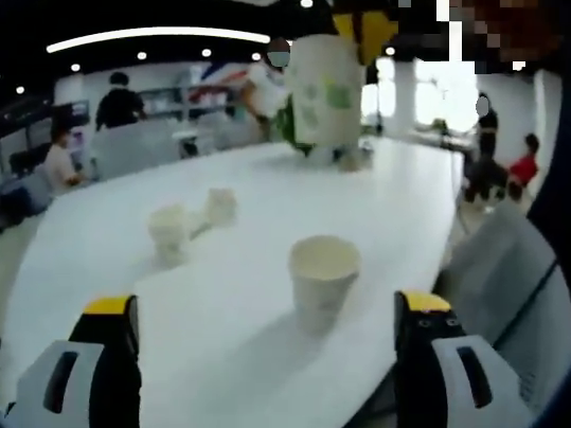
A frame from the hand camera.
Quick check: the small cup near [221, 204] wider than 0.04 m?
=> Yes.
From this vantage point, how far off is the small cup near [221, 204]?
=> Its depth is about 448 mm.
